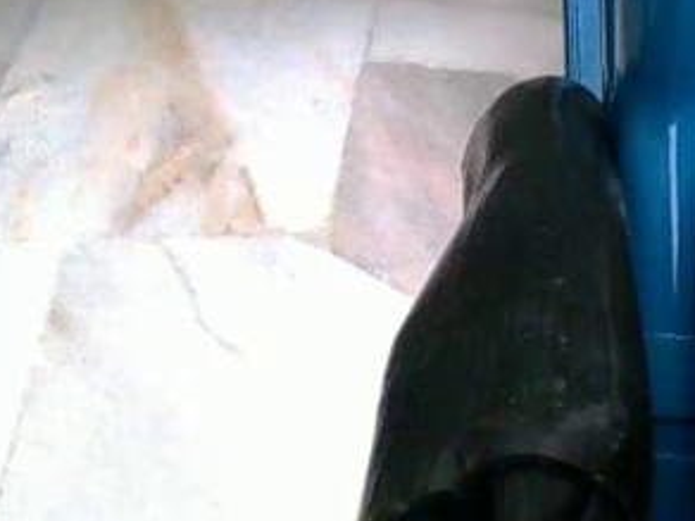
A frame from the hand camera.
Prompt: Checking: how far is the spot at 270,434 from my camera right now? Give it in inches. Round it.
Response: 32 in

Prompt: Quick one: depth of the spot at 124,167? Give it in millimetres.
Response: 912 mm

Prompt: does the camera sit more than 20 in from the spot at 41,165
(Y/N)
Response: Y

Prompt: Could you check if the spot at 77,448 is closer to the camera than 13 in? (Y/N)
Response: N

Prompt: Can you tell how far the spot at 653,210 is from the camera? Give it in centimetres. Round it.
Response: 7 cm

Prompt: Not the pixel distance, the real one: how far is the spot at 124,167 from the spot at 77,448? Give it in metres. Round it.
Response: 0.25 m

